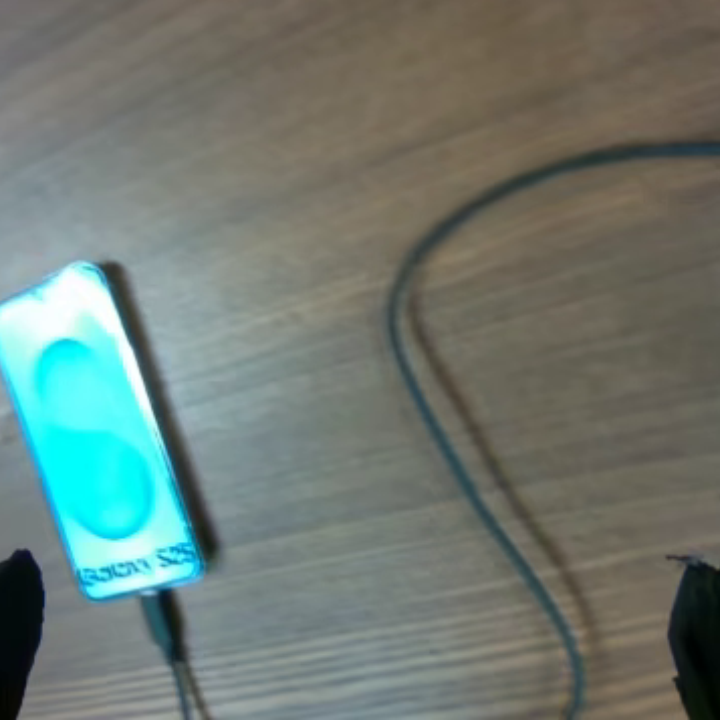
Q: How big is the sideways gap from the hand to the rectangular phone seen at (57,335), and which way? A rough figure will do. Answer in a sentence.
A: The lateral move that lines the hand up with the rectangular phone seen at (57,335) is 5 in to the left.
Q: Find the depth of the rectangular phone seen at (57,335). A rough figure will do. Answer in a sentence.
A: Seen from the camera, the rectangular phone seen at (57,335) lies at a depth of 11 in.
